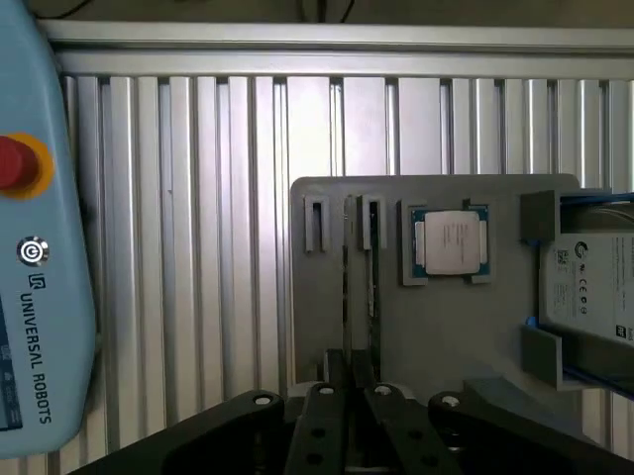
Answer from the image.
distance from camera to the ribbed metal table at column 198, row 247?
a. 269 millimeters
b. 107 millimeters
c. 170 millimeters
a
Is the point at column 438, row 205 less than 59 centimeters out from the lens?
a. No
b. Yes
b
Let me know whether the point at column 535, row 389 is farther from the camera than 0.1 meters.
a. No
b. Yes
b
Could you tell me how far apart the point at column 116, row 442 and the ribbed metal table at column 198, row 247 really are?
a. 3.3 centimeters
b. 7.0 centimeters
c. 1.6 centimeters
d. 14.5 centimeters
d
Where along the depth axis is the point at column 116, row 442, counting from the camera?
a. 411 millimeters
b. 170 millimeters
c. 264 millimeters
c
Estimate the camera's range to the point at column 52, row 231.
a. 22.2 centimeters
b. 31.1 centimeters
a
